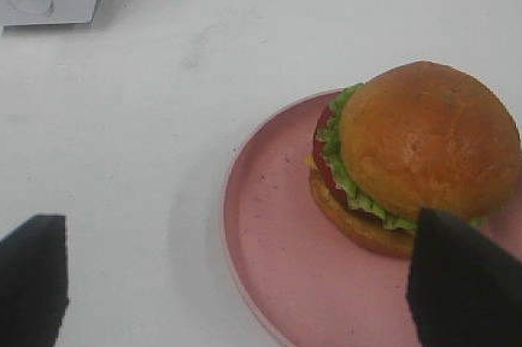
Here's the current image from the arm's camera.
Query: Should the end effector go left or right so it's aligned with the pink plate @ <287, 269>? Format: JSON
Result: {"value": "right"}
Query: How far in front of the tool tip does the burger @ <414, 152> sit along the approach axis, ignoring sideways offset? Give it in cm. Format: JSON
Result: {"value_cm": 18.9}
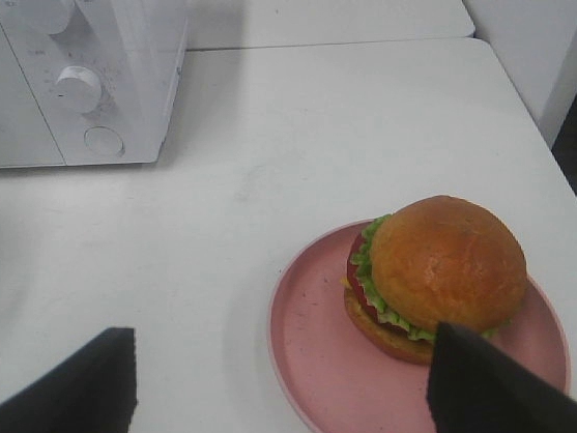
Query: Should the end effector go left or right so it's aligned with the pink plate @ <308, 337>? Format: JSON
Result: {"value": "right"}
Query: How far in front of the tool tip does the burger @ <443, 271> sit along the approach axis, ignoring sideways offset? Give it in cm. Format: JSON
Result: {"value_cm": 18.8}
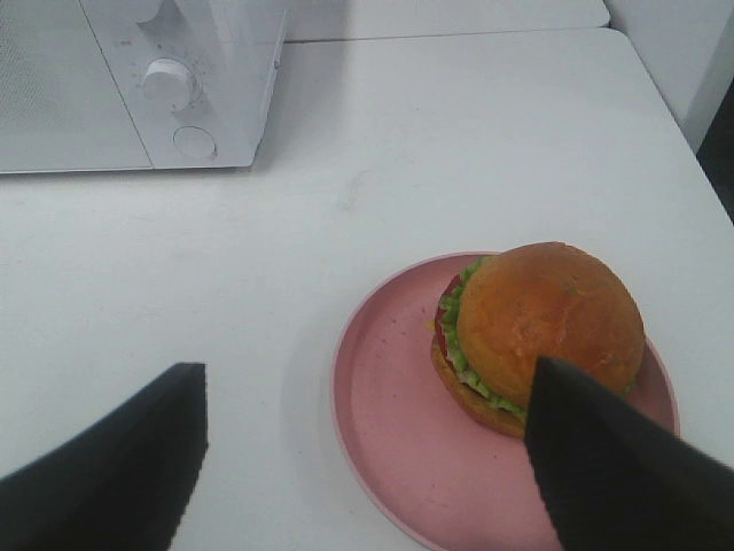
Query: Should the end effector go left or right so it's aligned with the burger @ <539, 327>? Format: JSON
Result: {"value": "right"}
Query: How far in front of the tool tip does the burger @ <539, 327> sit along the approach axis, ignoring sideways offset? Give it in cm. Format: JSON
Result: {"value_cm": 16.5}
